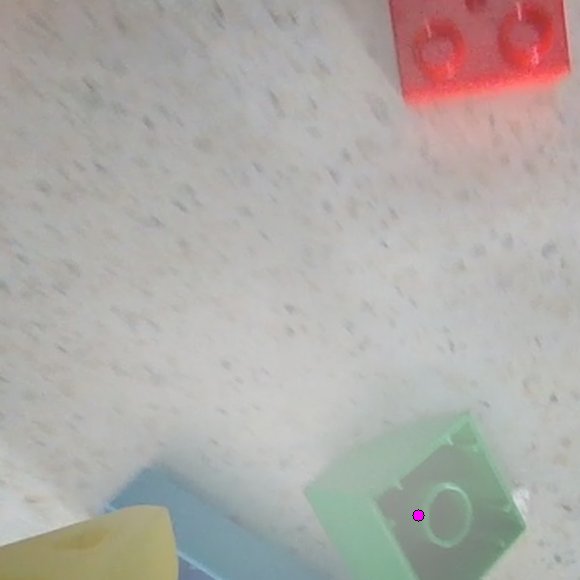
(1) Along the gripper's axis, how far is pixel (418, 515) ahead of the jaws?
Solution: 3.3cm
